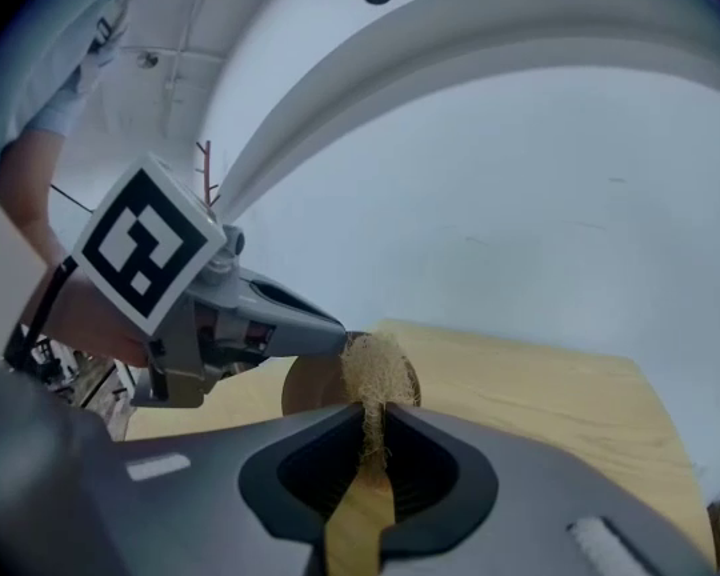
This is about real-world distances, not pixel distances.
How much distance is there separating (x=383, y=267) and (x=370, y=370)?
449 millimetres

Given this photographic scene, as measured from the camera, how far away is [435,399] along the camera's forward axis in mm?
216

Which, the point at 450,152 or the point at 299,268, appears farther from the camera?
the point at 299,268

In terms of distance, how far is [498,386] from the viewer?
21.0cm

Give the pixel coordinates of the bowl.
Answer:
[308,384]

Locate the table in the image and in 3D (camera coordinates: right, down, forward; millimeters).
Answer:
[546, 382], at (250, 122, 189)

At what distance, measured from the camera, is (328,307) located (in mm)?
747

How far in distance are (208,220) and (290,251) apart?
849 millimetres

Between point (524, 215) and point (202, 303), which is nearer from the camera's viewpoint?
point (202, 303)

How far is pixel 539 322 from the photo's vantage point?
29.2cm

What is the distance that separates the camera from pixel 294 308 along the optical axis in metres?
0.15

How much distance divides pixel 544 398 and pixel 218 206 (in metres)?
1.94

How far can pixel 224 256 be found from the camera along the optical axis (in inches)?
4.88

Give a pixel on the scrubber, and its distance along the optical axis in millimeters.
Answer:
(375, 368), 111 millimeters

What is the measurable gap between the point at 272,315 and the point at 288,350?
29 mm

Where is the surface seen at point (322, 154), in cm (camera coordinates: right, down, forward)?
(-13.6, -46.7, 63.9)

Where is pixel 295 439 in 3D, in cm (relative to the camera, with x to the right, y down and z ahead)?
(-2.3, 5.2, 5.7)

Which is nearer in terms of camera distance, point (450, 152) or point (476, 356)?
point (476, 356)

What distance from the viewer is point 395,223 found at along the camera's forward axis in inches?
19.64

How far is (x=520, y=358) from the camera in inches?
9.98
